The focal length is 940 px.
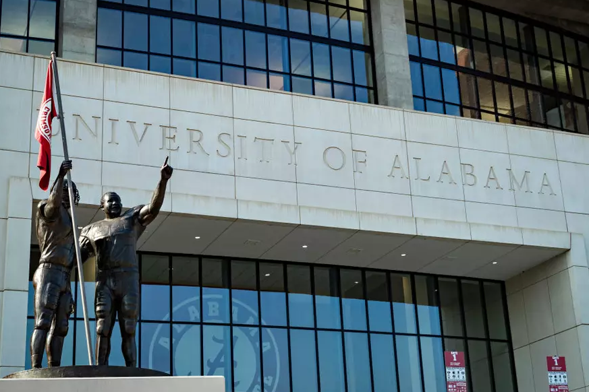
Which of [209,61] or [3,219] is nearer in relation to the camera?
[3,219]

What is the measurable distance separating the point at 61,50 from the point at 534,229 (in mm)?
13422

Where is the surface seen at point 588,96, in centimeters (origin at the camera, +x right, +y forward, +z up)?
(992, 3187, 336)

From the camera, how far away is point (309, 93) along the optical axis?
27035mm

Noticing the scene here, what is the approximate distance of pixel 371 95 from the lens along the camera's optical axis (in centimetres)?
2796

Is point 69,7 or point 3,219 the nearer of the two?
point 3,219

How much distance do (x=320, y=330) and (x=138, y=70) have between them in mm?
8541

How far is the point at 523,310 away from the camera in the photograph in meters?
27.9

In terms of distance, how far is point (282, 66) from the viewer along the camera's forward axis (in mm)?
27097

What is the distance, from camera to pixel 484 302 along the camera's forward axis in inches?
1122

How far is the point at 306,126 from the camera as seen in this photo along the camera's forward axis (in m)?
24.1

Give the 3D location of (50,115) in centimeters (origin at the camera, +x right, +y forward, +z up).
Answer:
(-354, 1370, 117)

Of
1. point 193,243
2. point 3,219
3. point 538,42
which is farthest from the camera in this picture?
point 538,42

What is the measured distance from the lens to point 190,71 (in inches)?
1020

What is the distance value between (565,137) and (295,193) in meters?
9.23

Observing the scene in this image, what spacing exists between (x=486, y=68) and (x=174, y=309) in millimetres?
12891

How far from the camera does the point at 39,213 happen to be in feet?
41.9

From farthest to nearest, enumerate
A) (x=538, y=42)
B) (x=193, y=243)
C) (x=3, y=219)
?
(x=538, y=42)
(x=193, y=243)
(x=3, y=219)

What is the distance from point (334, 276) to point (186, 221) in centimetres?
590

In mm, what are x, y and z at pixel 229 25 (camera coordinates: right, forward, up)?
(-1856, 26800, 4851)

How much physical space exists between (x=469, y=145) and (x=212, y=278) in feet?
26.1

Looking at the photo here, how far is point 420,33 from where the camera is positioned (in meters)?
29.4

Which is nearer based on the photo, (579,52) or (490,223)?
(490,223)
